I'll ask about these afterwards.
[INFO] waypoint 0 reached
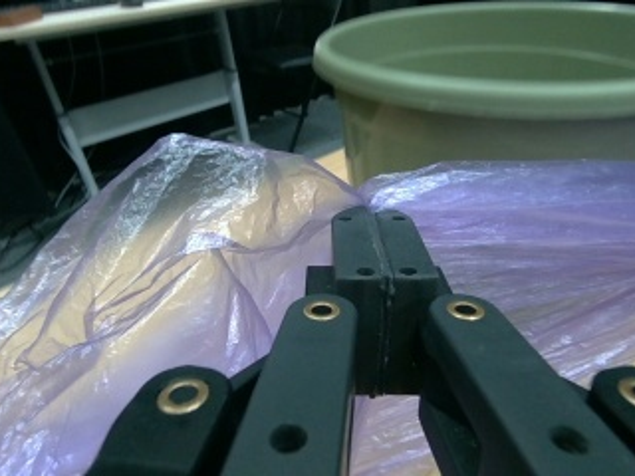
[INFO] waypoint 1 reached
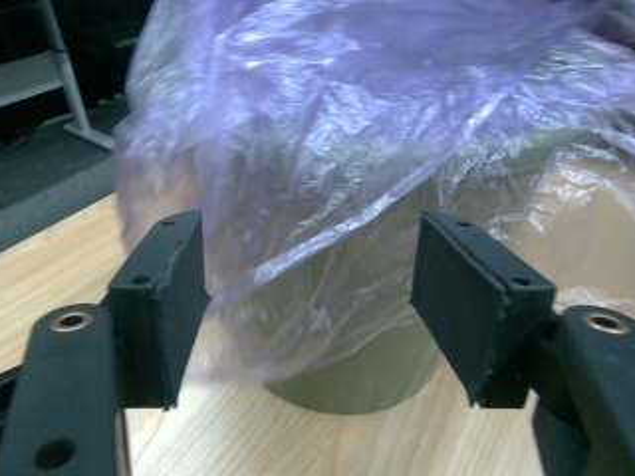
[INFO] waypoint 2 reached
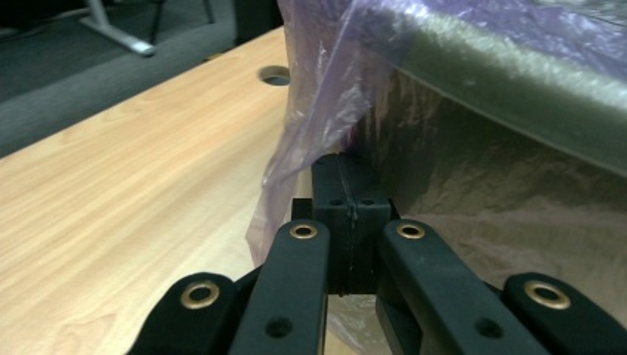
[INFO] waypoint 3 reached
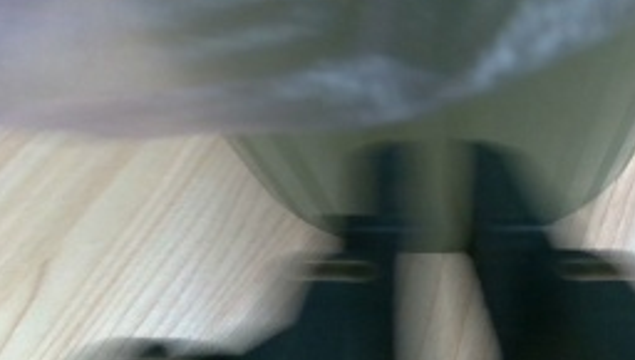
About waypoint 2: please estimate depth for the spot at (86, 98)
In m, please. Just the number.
1.32
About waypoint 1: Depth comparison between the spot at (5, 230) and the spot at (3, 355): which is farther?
spot at (5, 230)
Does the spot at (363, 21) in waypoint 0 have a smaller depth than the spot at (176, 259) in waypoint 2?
No
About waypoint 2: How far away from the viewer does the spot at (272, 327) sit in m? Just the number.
0.05
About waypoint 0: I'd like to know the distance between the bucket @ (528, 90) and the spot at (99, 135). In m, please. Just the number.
1.94
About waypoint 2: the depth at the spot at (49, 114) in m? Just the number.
1.23
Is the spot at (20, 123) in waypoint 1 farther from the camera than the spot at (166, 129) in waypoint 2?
Yes
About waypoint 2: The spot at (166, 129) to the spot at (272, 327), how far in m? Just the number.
0.31
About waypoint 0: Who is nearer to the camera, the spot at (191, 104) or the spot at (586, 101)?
spot at (586, 101)
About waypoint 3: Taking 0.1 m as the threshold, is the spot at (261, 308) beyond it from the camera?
Yes
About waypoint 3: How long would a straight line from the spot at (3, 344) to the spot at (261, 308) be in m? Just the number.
0.09
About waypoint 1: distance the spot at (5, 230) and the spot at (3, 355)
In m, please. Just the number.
1.39
